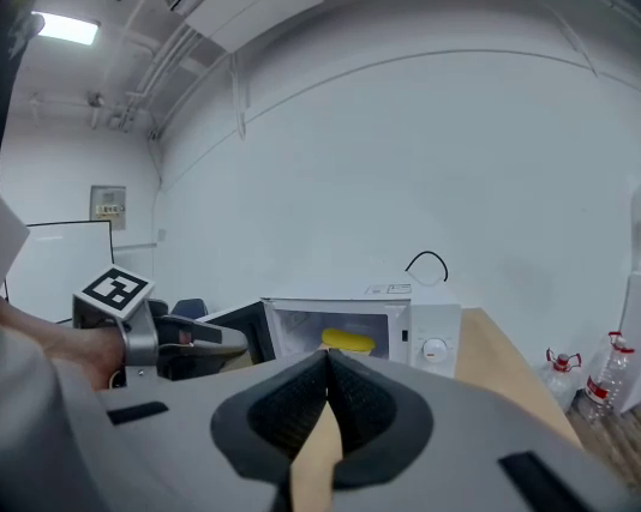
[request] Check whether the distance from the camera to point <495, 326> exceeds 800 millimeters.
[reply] No.
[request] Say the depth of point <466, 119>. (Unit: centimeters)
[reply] 55.4 centimeters.
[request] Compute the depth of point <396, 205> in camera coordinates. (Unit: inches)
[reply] 29.3 inches.
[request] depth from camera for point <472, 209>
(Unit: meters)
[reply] 0.604 meters.
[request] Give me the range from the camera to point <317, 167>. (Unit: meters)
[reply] 0.890 meters.
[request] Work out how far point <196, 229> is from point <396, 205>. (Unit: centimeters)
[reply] 157.7 centimeters.
